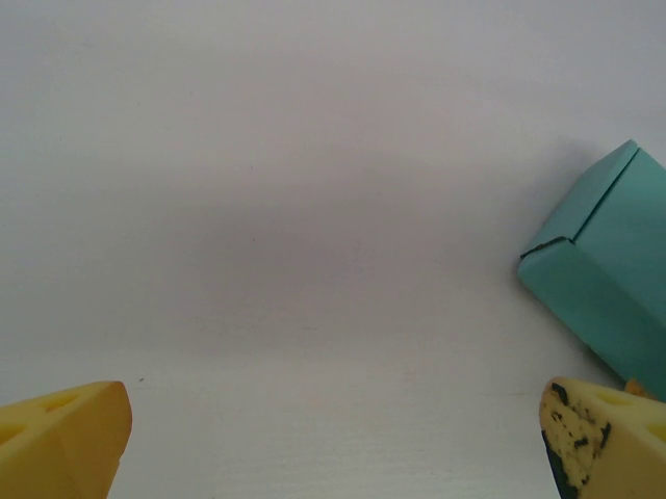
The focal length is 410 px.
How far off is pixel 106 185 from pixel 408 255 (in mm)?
178

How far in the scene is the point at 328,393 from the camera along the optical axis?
215 millimetres

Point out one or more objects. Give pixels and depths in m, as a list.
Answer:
- teal-green paper box (609,282): 0.218 m

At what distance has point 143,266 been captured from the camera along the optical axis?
215 millimetres

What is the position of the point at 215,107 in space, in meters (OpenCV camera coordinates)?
(-0.071, -0.089, 0.254)

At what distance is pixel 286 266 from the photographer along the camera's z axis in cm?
23.2

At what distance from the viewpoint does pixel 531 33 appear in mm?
341

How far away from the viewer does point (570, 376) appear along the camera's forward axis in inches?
9.82

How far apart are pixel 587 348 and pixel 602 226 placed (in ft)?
0.27

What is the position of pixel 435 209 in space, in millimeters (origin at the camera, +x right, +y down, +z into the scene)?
(69, -26, 266)

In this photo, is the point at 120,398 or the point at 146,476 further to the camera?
the point at 146,476

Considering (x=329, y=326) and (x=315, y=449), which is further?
(x=329, y=326)

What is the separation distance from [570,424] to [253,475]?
0.16 meters

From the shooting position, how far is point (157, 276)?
215 millimetres

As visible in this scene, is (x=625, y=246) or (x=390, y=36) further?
(x=390, y=36)

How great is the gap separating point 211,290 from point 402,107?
0.591ft

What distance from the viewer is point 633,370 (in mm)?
237

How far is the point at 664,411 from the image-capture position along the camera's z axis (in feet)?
0.24
